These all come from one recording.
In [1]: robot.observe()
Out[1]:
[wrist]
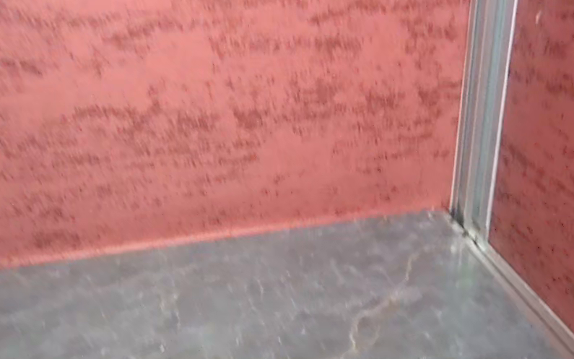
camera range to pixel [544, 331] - 0.375 meters
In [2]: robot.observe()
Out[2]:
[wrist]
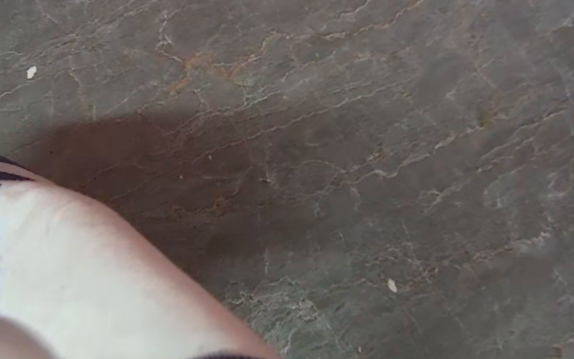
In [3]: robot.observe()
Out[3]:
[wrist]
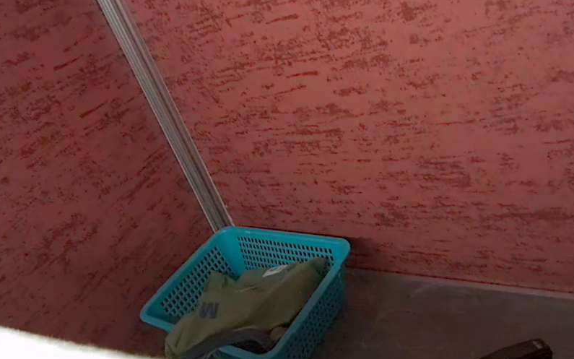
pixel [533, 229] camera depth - 0.707 meters
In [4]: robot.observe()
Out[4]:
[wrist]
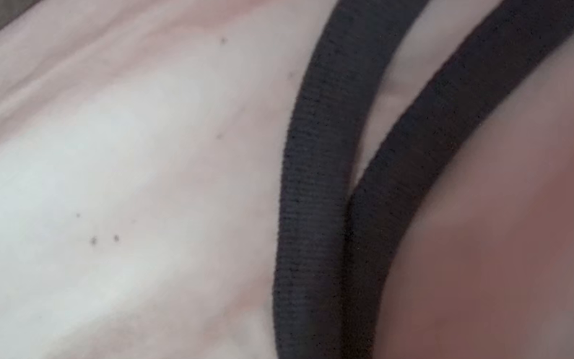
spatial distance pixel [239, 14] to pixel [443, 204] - 0.062 meters
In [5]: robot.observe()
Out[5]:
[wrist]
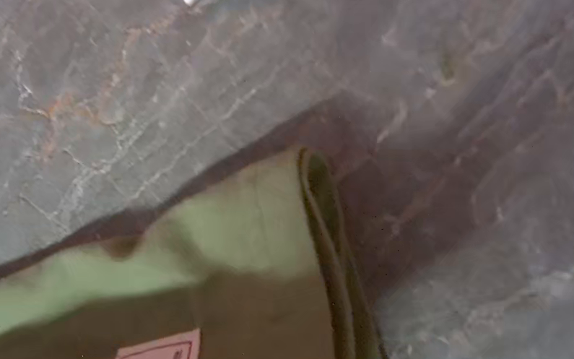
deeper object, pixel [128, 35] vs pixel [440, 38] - pixel [128, 35]
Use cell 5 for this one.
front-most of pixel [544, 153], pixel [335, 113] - pixel [544, 153]
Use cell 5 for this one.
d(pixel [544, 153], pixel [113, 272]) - 0.147 meters
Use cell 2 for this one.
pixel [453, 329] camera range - 0.231 meters
